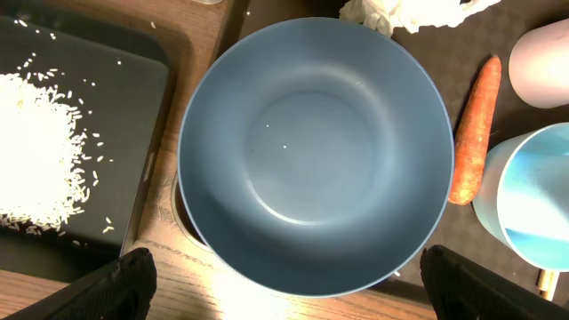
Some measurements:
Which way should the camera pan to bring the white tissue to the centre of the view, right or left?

right

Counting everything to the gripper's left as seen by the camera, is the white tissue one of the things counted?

no

